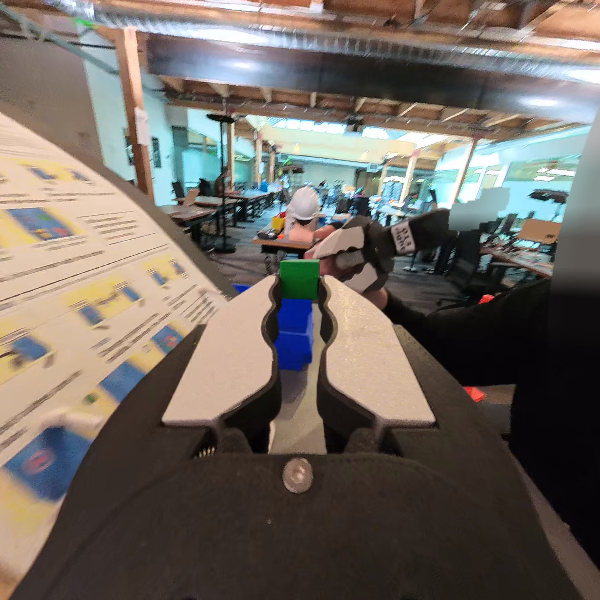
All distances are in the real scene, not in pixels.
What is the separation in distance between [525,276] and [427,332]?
4.11m

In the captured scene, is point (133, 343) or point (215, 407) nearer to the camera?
point (215, 407)

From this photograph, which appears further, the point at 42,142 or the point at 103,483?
the point at 42,142

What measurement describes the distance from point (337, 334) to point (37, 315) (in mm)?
204

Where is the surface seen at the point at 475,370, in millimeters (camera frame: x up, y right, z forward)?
(-133, 331, 474)

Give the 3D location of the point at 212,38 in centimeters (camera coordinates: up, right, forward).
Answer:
(307.2, -103.3, 295.5)

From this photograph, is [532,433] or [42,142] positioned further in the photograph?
[532,433]

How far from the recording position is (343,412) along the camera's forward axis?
68mm

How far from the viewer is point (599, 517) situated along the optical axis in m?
0.29

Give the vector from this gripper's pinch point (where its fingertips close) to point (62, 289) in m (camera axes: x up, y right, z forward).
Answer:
(-0.002, -0.179, 0.046)

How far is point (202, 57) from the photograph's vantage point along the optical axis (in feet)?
11.45

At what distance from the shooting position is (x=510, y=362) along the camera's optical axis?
0.43m

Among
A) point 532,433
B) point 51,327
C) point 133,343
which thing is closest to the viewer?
point 51,327

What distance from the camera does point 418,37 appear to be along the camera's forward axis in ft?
9.29

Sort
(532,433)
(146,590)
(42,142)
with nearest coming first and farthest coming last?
(146,590), (42,142), (532,433)

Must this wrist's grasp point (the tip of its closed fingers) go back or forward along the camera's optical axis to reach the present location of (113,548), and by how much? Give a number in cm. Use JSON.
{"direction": "back", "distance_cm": 10.2}

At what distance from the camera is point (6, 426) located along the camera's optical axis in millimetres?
130

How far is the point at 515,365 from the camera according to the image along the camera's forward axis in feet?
1.39

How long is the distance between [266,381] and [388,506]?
0.129ft

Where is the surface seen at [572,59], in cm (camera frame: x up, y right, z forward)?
(273.5, 310.4, 286.3)

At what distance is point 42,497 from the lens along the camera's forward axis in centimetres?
12.6

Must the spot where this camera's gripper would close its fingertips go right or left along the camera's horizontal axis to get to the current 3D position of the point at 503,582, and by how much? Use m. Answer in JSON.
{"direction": "right", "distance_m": 0.030}

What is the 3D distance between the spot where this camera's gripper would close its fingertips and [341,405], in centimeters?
8.5

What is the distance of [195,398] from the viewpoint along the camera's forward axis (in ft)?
0.22

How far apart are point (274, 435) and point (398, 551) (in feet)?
1.32

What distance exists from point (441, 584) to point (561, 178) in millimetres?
7078

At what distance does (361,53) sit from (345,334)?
4196 mm
